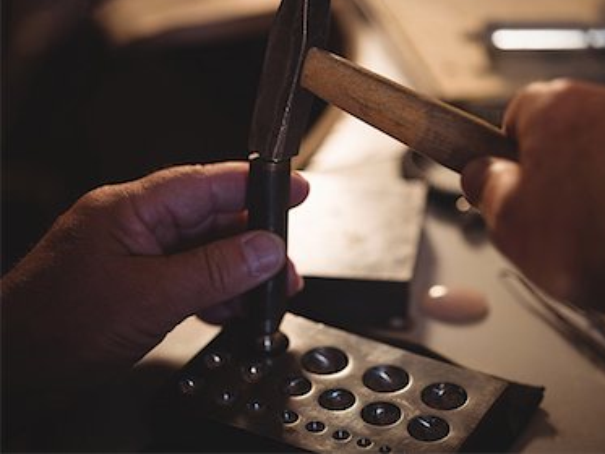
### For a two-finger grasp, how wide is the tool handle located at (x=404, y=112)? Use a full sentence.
The real-world width of the tool handle located at (x=404, y=112) is close to 2.0 cm.

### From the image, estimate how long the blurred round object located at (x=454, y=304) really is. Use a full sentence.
The estimate for the length of the blurred round object located at (x=454, y=304) is 3.4 cm.

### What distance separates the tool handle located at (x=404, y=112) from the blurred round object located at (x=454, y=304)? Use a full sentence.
The distance from the tool handle located at (x=404, y=112) to the blurred round object located at (x=454, y=304) is 20.0 cm.

